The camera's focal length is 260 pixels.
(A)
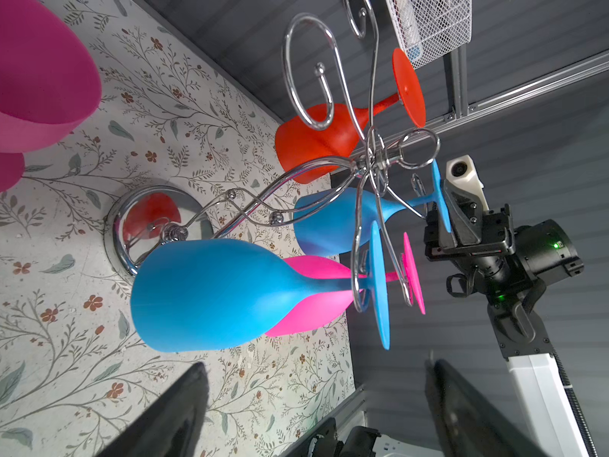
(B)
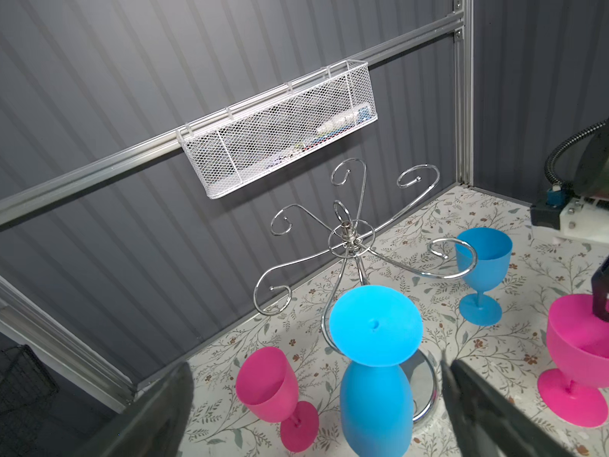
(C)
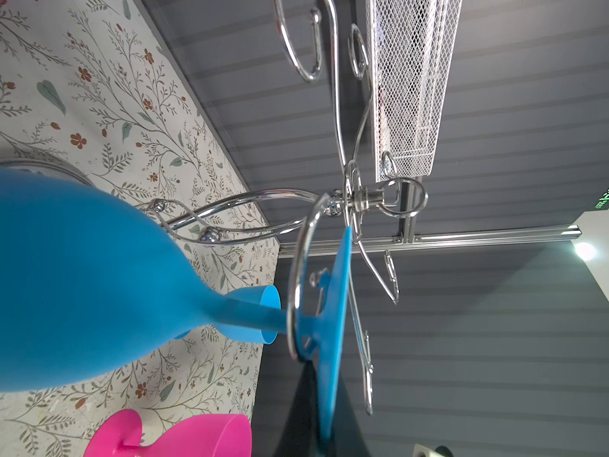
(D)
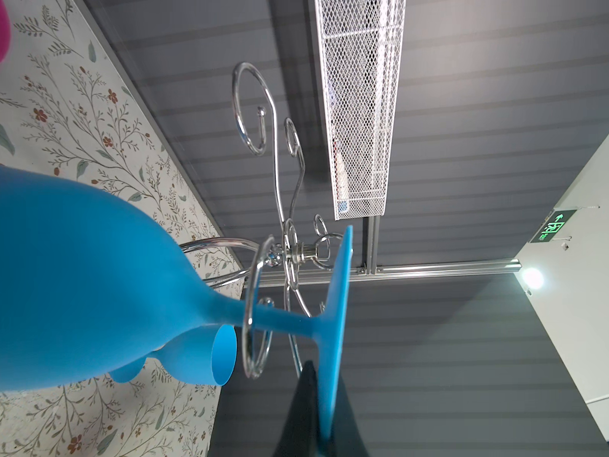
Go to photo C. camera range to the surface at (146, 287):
0.090 meters
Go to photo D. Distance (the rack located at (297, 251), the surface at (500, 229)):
0.789 meters
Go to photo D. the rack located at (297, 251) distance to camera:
0.207 meters
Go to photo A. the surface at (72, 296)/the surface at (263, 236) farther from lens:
the surface at (263, 236)
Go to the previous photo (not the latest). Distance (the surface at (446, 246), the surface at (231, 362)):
0.718 meters
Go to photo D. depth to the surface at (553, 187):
0.609 meters
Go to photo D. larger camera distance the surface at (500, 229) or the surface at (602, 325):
the surface at (602, 325)
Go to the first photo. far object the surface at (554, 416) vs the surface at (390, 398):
the surface at (390, 398)
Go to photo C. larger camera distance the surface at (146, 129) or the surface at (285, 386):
the surface at (285, 386)
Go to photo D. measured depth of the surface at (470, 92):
0.468 meters
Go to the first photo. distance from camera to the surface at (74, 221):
0.303 meters
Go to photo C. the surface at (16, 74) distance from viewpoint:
0.267 meters
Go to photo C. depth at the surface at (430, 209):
0.753 meters
